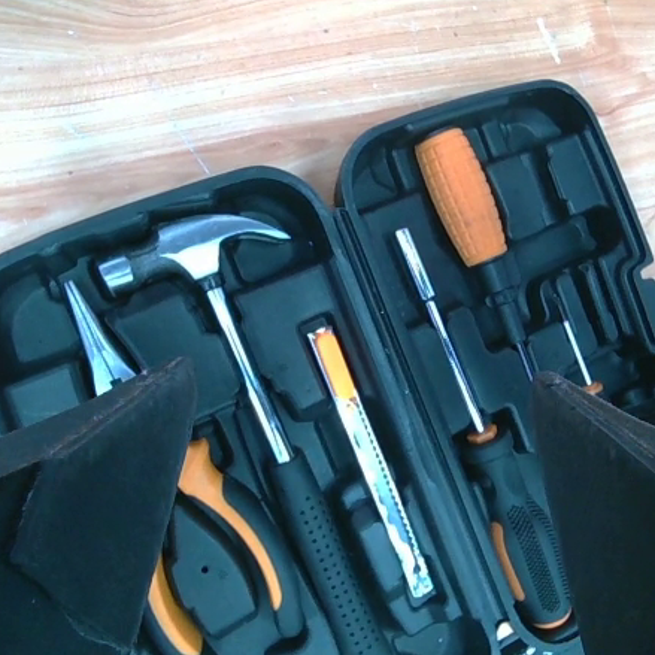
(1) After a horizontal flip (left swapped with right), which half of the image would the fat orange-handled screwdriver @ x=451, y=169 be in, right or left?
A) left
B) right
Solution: A) left
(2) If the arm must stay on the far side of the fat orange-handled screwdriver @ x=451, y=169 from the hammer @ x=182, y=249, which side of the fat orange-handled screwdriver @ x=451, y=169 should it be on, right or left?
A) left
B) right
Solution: B) right
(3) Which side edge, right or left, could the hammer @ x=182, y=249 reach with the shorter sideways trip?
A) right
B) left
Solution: B) left
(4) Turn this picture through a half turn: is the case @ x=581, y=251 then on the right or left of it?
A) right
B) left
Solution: B) left
